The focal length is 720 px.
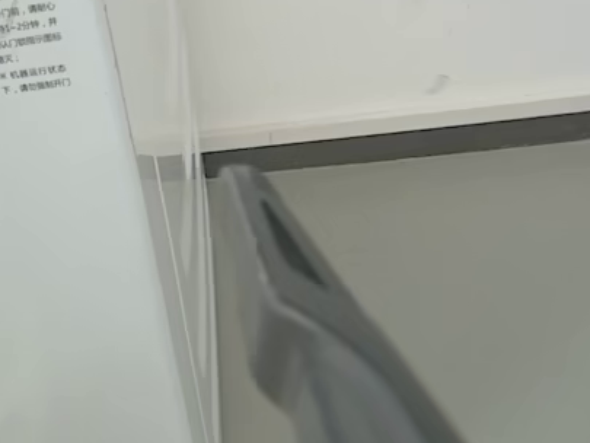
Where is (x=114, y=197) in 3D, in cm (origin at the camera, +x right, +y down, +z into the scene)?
(-7.9, -1.0, 31.6)

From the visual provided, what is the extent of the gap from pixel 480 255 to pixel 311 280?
820 mm

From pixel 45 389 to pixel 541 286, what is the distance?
1.945 feet

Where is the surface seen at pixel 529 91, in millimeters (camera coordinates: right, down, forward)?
(276, -163, 987)

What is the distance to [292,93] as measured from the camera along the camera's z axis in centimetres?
96.6

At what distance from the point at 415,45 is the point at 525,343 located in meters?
0.364

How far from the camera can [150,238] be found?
1.098 feet

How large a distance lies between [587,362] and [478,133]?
34.3 centimetres

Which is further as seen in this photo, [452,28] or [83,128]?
[452,28]

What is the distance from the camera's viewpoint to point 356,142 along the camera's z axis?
3.330ft

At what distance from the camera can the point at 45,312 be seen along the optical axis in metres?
0.356

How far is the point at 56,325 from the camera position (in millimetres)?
363

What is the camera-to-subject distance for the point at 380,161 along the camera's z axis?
1038mm

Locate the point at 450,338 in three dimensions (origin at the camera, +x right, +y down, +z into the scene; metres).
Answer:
(0.145, 0.113, 0.800)

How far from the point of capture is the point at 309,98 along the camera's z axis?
97.0 cm

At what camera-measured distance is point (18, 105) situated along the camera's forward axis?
280mm

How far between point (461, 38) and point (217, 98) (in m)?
0.297

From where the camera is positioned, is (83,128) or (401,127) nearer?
(83,128)

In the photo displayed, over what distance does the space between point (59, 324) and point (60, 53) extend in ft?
0.512

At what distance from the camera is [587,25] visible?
3.079ft
